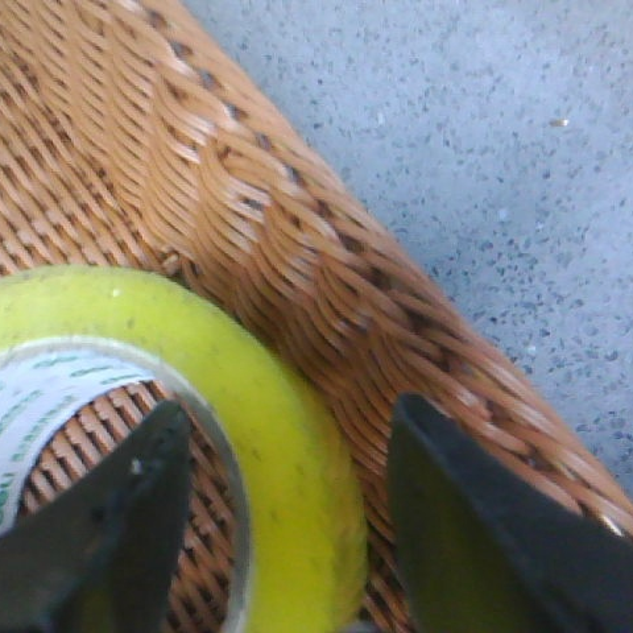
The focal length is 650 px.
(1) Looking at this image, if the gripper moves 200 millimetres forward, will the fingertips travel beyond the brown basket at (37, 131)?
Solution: Yes.
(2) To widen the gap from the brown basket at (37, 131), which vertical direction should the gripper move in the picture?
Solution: Down.
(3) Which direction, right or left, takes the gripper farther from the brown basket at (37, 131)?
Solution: Right.
